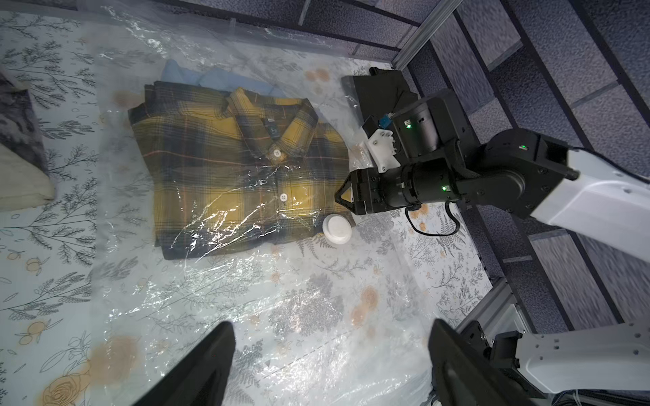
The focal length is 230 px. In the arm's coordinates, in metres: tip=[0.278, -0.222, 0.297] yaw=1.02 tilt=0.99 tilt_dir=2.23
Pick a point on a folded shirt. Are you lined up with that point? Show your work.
Folded shirt: pixel (232, 165)
Where the gripper would land if lowered straight down: (233, 318)
Gap right in the picture ~ -0.040 m
Gap up in the picture ~ 0.190 m
Picture right, in the arm's axes = (cos(yaw), sin(yaw)) = (cos(1.02), sin(1.02)) = (0.523, 0.852)
Picture up, in the arm's axes = (-sin(yaw), cos(yaw)) = (-0.852, 0.523)
Move = gap right * picture right + gap up * picture up = -0.040 * (0.523, 0.852) + 0.190 * (-0.852, 0.523) = (-0.183, 0.065) m
Goal = tip + move = (0.278, -0.222) + (-0.183, 0.065) = (0.095, -0.157) m
Length of the move = sqrt((-0.183)**2 + 0.065**2) = 0.194 m
Lined up (within 0.02 m)? 0.194 >= 0.02, so no
